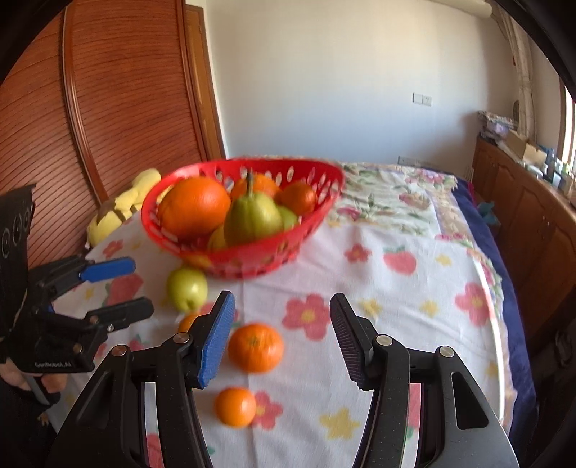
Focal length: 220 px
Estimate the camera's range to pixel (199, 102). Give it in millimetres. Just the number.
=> 1056
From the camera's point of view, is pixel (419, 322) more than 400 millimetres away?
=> No.
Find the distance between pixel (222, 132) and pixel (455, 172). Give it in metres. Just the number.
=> 2.408
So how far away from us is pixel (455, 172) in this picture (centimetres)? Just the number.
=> 154.0
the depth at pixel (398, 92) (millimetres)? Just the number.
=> 1347
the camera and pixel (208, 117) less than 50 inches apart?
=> No.
